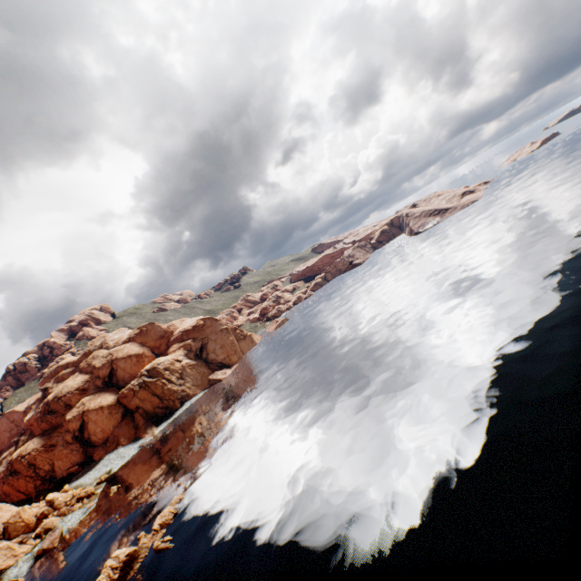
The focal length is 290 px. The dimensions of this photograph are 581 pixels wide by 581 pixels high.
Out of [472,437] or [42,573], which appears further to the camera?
[42,573]

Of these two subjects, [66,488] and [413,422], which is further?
[66,488]

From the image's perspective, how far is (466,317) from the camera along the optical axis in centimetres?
4325

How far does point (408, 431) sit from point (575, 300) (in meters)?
24.8

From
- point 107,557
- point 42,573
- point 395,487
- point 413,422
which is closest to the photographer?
point 395,487

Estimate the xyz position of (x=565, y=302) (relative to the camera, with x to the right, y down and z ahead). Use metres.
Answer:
(32.05, 1.43, 33.91)

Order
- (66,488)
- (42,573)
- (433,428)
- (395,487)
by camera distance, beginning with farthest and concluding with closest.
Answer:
(66,488)
(42,573)
(433,428)
(395,487)

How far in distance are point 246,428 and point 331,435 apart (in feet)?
67.6

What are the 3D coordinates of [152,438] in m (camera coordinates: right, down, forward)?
(-36.51, 39.17, 77.12)

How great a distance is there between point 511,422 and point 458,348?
14.0 metres

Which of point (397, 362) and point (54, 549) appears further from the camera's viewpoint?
point (54, 549)

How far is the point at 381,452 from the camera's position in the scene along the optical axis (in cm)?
2930

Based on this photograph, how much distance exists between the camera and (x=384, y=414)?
34156mm

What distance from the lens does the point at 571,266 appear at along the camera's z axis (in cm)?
3975

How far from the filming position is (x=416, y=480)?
24484 millimetres

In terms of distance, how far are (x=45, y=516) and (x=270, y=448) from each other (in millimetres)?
53904

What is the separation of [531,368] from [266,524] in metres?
30.5

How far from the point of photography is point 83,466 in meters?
78.7

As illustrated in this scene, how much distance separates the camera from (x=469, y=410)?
2780 centimetres

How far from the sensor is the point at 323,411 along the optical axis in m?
42.0

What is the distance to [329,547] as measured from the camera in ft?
77.2

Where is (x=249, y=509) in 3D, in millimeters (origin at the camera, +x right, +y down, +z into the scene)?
(-4630, 24575, 32562)

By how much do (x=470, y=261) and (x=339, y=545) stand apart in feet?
192
